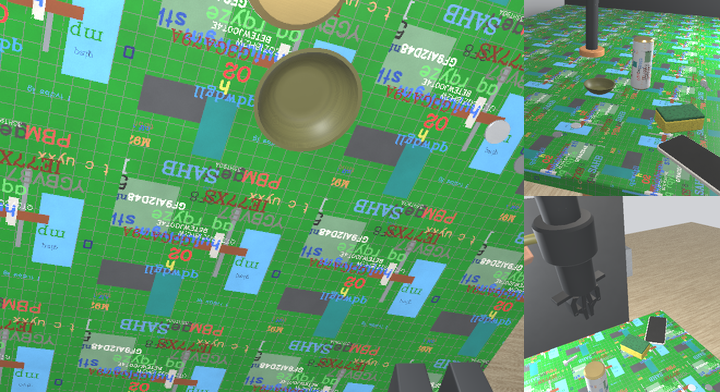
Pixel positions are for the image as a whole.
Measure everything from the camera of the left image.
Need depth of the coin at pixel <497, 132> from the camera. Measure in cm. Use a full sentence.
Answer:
From the viewpoint of this photo, the coin at pixel <497, 132> is 49.2 cm away.
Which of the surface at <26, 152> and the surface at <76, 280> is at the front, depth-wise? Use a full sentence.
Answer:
Between the surface at <26, 152> and the surface at <76, 280>, the one more in the foreground is the surface at <26, 152>.
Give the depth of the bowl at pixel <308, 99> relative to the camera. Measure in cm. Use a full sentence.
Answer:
Along the camera's viewing axis, the bowl at pixel <308, 99> is 44.4 cm out.
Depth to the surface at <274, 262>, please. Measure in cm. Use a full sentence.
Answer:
The distance between the lens and the surface at <274, 262> is 52.8 cm.
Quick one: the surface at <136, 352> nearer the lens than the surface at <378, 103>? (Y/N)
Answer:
N.
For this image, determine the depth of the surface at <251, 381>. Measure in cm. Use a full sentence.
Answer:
The surface at <251, 381> has a depth from the camera of 60.7 cm.
